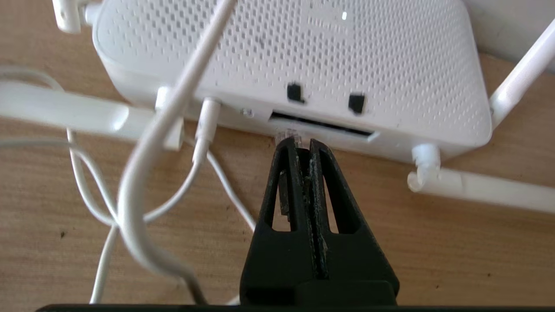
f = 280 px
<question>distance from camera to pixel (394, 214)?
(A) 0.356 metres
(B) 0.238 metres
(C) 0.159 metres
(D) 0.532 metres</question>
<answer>(C) 0.159 metres</answer>
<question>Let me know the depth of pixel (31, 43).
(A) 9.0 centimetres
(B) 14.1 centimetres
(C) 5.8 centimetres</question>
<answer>(B) 14.1 centimetres</answer>
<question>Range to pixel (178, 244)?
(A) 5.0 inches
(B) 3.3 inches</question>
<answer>(A) 5.0 inches</answer>
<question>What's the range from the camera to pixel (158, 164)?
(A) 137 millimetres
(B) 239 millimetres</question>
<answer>(A) 137 millimetres</answer>
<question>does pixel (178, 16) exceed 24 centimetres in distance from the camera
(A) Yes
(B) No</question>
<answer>(B) No</answer>
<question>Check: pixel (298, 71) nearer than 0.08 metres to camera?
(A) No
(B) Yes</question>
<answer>(A) No</answer>
